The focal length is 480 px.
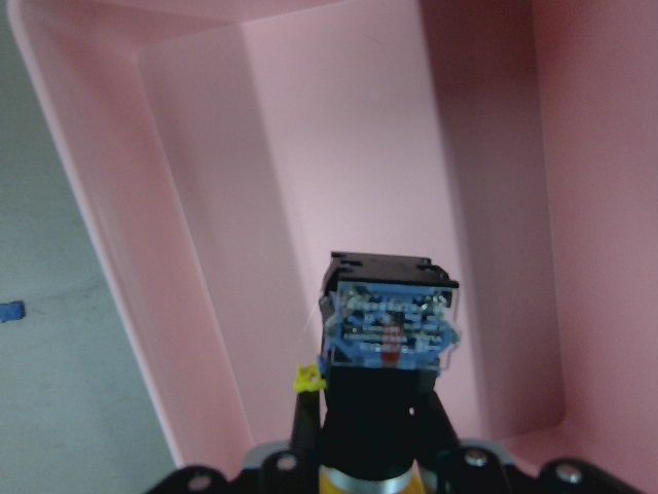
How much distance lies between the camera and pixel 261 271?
0.291m

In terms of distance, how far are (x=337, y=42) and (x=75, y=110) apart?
0.143m

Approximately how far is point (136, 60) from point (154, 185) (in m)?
0.068

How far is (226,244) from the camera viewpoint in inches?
11.21

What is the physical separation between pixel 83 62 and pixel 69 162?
54 millimetres

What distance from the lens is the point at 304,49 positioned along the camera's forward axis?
263mm

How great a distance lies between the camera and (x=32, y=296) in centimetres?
28.6

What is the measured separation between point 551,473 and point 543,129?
232 millimetres

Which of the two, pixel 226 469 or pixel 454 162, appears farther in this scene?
pixel 454 162

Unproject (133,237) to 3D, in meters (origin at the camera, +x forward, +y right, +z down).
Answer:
(0.211, -0.087, -0.005)

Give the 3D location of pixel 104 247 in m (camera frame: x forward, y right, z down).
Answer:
(0.185, -0.088, 0.000)

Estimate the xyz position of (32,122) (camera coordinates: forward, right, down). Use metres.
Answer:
(0.261, -0.163, -0.069)

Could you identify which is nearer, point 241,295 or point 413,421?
point 413,421

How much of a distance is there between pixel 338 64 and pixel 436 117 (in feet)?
0.211

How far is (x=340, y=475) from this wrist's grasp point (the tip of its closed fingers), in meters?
0.027

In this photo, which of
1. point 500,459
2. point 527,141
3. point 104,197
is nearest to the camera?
point 500,459

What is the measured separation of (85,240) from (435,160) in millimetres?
212

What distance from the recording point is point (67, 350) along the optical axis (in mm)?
297

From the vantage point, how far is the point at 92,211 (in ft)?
0.595

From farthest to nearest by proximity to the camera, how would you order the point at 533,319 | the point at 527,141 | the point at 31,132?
1. the point at 533,319
2. the point at 527,141
3. the point at 31,132

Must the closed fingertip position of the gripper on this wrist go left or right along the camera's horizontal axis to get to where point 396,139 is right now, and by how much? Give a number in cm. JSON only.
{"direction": "right", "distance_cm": 2.7}

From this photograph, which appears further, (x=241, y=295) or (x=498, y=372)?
(x=498, y=372)

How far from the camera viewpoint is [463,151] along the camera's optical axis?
11.26 inches

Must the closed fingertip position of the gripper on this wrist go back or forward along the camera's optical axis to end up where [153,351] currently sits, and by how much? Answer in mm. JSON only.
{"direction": "forward", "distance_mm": 46}

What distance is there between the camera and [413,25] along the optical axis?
26.5cm

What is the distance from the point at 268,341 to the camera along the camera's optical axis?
30.2 cm

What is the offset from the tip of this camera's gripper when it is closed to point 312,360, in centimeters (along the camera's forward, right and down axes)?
(14.6, -2.4, 1.4)
